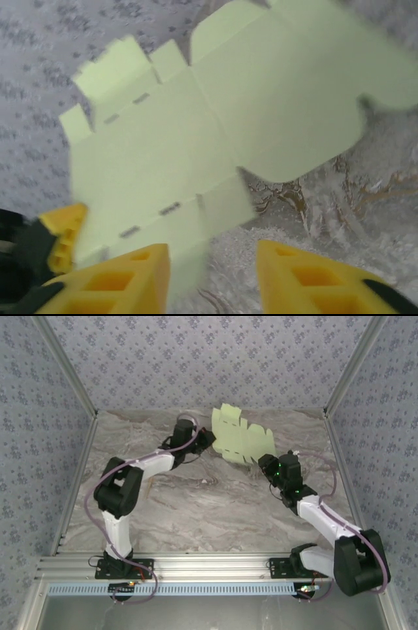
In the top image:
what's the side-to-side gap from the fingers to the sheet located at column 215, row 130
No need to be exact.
right: 5 millimetres
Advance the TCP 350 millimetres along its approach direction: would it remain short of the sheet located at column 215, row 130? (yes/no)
no
